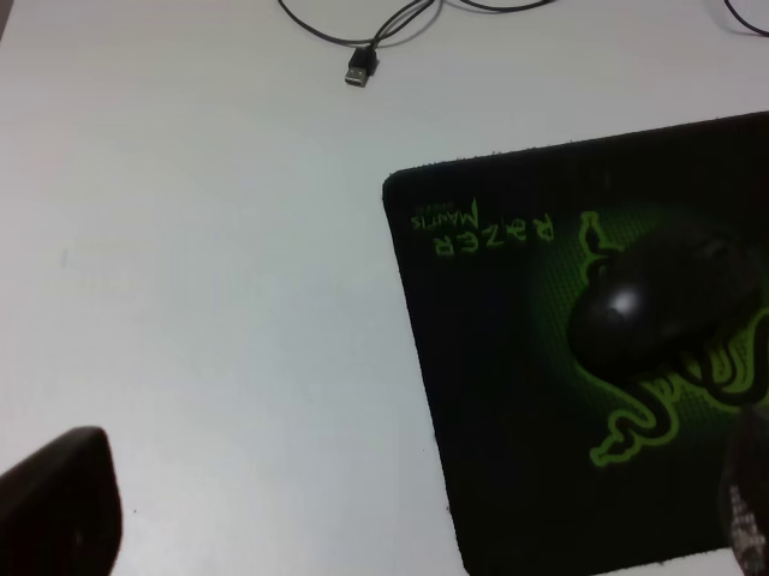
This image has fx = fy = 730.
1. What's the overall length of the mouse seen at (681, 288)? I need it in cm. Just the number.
10.8
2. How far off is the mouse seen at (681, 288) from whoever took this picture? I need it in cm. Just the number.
36.2
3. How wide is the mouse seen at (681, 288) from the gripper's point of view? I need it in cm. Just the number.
6.0
